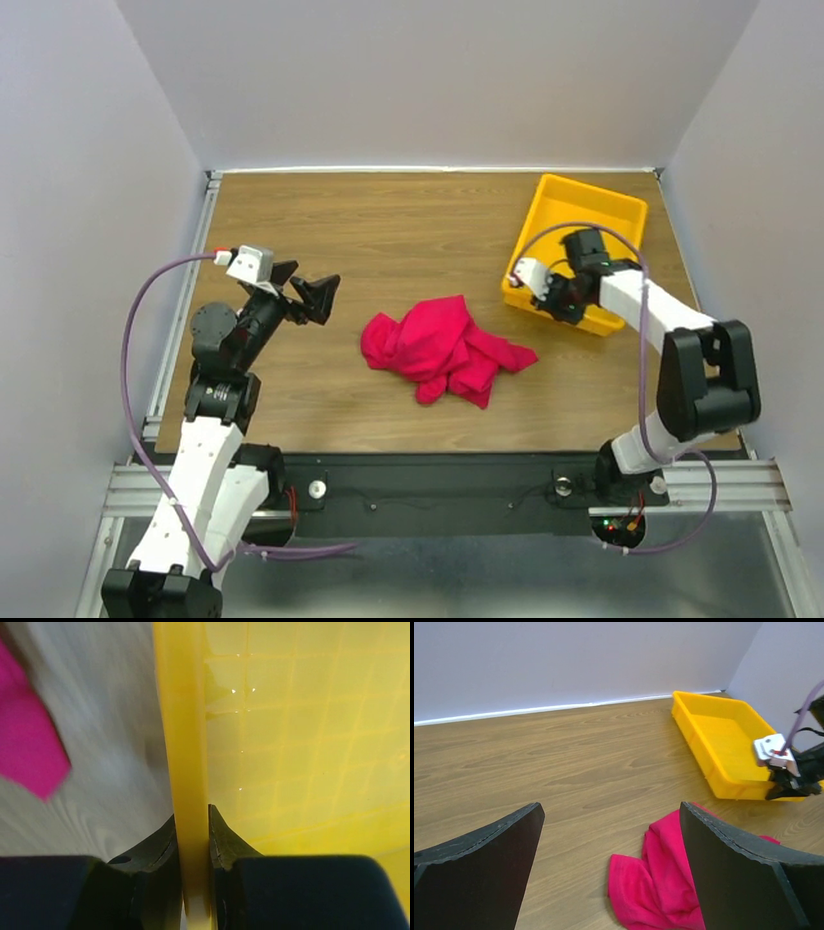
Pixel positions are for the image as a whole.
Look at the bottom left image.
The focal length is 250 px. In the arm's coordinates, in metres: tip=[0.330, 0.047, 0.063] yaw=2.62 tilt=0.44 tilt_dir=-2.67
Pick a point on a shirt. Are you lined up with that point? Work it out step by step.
Shirt: at (29, 743)
Spot straight below the gripper: (186, 781)
Error right in the picture ≈ -0.087 m
Error up in the picture ≈ 0.040 m
Picture right, in the arm's axes = (cos(yaw), sin(yaw)) = (cos(2.62), sin(2.62)) = (-0.867, 0.498)
Picture up, in the arm's axes = (-sin(yaw), cos(yaw)) = (-0.498, -0.867)
Move = error right × picture right + error up × picture up = -0.087 × (-0.867, 0.498) + 0.040 × (-0.498, -0.867) = (0.056, -0.078) m
Goal = tip + move = (0.330, 0.047) + (0.056, -0.078) = (0.386, -0.031) m
Distance to move = √(0.056² + (-0.078)²) = 0.096 m
Lined up (within 0.02 m)? 0.096 ≥ 0.02, so no
